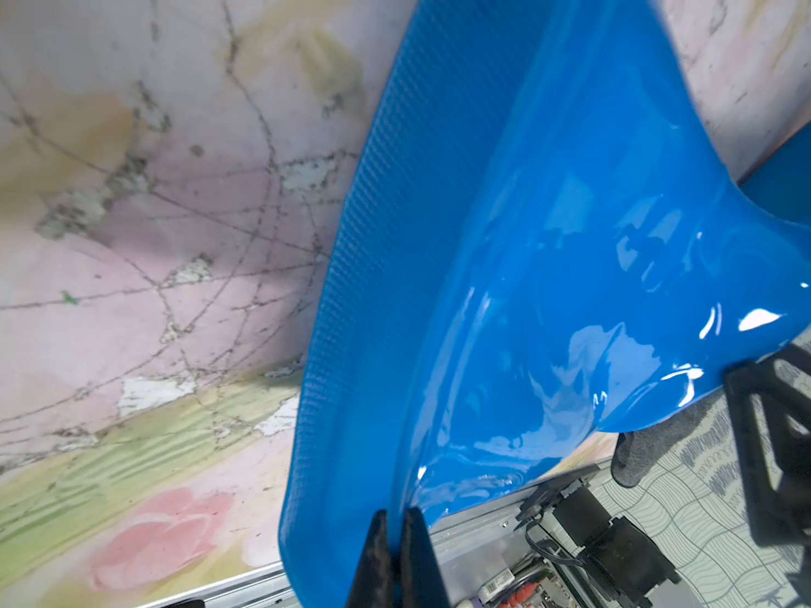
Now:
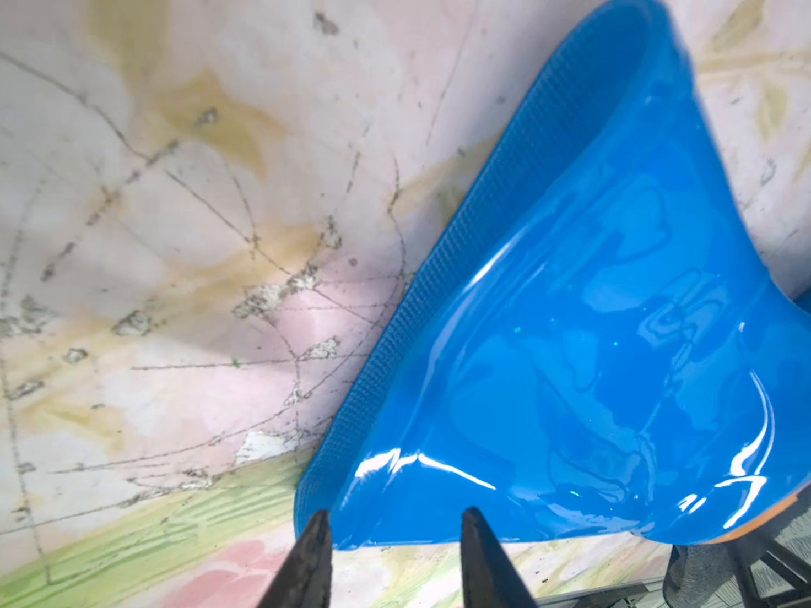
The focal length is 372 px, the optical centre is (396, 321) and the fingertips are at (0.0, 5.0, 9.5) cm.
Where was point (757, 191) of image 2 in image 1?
[705, 42]
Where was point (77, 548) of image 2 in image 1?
out of view
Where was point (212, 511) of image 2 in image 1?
[111, 469]
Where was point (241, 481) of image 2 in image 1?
[136, 433]
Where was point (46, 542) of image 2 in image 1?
out of view
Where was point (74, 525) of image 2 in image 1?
out of view
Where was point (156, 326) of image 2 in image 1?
out of view
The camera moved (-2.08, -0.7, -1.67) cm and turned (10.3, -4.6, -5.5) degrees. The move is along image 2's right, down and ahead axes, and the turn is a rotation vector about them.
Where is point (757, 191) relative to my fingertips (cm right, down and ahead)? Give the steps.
Match in image 1: (705, 42)
Lens distortion: small, but non-square pixels can throw off triangulation
Depth ≈ 15.4 cm
Right of the camera ≈ 15.0 cm
Down from the camera ≈ -5.0 cm
Offset = (right, down, depth) - fingertips = (15.0, -5.0, 15.4) - (0.0, 5.0, 9.5) = (15.0, -10.0, 5.9) cm
Would the fingertips close on that exact spot? no
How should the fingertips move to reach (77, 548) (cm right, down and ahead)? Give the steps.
Match in image 1: out of view, so can't triangulate
Depth ≈ 12.0 cm
Right of the camera ≈ -10.3 cm
Down from the camera ≈ 6.9 cm
Offset = (right, down, depth) - fingertips = (-10.3, 6.9, 12.0) - (0.0, 5.0, 9.5) = (-10.3, 1.9, 2.5) cm
Would the fingertips close on that exact spot? no
